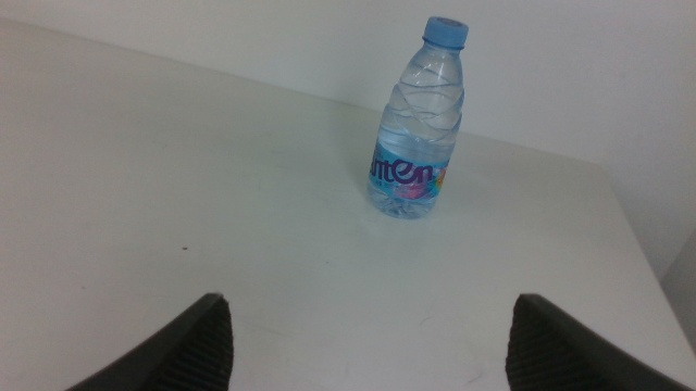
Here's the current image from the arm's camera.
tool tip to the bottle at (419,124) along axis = 27.7 cm
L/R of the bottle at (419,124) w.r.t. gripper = right
